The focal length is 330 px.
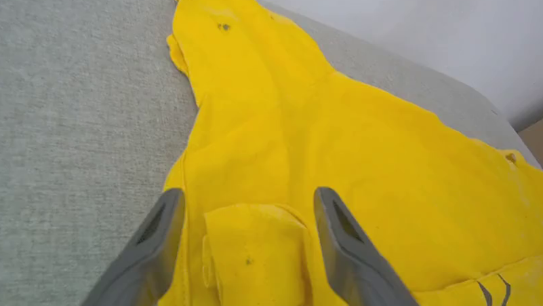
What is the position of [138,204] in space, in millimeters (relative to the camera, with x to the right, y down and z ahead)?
(-55, 21, 136)

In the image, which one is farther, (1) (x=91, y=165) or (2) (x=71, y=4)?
(2) (x=71, y=4)

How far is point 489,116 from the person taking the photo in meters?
0.468

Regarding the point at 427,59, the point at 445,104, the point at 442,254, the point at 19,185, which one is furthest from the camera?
the point at 427,59

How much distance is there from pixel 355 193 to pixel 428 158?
4.56 inches

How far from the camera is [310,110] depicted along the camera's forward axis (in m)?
0.227

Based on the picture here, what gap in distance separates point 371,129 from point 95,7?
0.677ft

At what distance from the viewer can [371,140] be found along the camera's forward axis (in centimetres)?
25.3

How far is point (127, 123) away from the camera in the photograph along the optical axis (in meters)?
0.155

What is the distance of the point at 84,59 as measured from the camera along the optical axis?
165mm

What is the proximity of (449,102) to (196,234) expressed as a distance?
38.3cm

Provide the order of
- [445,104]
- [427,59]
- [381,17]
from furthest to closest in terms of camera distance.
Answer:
1. [427,59]
2. [381,17]
3. [445,104]

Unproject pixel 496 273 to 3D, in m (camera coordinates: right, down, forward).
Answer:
(0.160, 0.086, 0.238)

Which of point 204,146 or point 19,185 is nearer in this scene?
point 19,185

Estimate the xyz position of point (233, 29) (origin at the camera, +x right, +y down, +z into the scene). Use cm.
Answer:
(-2.5, -8.1, 21.7)

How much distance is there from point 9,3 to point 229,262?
0.565ft

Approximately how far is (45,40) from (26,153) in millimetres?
68

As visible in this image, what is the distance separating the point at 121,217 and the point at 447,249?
0.684 feet

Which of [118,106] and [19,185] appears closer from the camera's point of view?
[19,185]

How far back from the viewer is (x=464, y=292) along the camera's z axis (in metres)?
0.209

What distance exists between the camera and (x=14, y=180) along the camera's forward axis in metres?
0.118

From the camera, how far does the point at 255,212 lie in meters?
0.139

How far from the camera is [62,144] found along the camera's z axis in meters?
0.134
